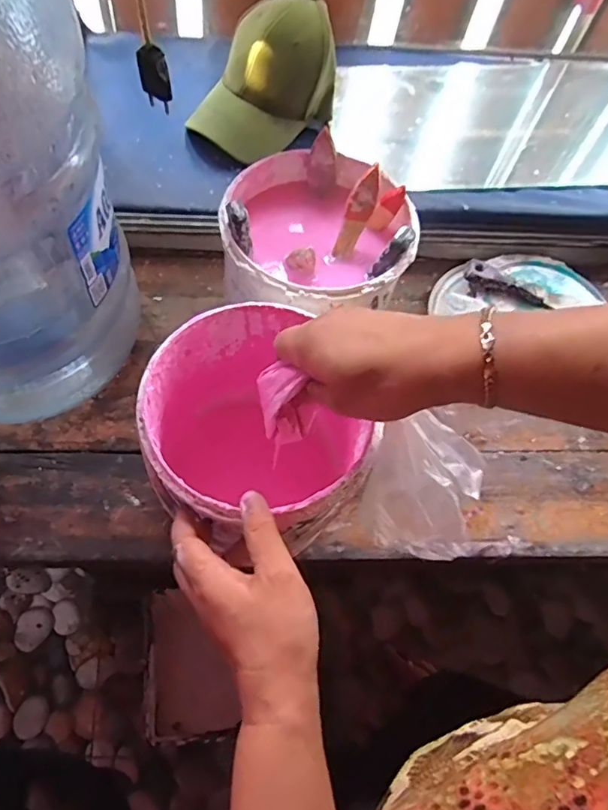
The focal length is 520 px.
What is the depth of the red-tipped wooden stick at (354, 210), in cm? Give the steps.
Edges: (379, 166), (334, 256)
True size ≈ 9.3 cm
Apparent size = √((379 - 334)² + (256 - 166)²) = 101 px
Distance from the camera = focal length · true size / apparent size = 520 · 9.3 / 101 = 47.9 cm
